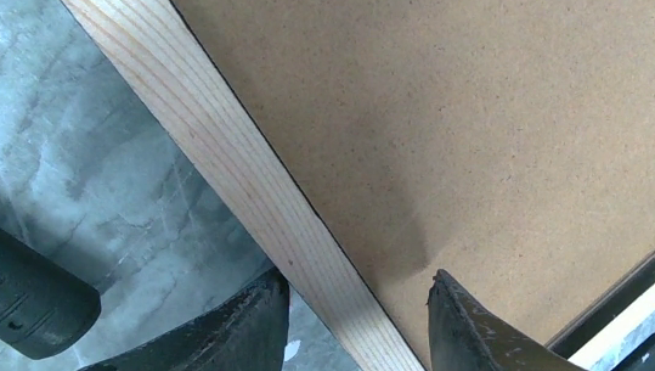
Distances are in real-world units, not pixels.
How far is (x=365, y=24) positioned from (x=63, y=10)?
63 mm

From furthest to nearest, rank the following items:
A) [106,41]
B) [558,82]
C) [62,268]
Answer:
1. [558,82]
2. [62,268]
3. [106,41]

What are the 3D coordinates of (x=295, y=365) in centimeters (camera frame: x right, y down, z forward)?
(-1.0, 5.7, 16.5)

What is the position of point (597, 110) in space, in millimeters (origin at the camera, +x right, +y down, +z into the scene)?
(86, -24, 161)

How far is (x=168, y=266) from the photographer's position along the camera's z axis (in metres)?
0.14

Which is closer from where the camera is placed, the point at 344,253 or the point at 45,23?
the point at 45,23

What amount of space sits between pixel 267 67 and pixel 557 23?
0.273 feet

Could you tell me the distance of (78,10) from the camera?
0.10 meters

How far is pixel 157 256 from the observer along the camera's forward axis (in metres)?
0.14

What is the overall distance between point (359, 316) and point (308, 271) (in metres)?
0.02

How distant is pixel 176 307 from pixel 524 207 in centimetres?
10.9

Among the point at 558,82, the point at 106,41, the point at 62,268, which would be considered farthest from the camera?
the point at 558,82

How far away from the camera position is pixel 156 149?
0.423ft

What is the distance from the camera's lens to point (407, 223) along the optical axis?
14.9 centimetres

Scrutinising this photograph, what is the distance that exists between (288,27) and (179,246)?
0.202 ft

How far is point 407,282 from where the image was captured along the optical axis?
0.515 ft

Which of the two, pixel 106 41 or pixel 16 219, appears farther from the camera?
pixel 16 219

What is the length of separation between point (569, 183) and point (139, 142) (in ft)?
0.43

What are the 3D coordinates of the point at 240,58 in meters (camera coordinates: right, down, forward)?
(-0.019, -0.027, 0.119)

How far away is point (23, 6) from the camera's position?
0.11 metres

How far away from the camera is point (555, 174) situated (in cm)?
16.4

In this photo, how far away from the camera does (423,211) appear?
0.15 metres

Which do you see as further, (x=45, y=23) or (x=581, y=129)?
(x=581, y=129)
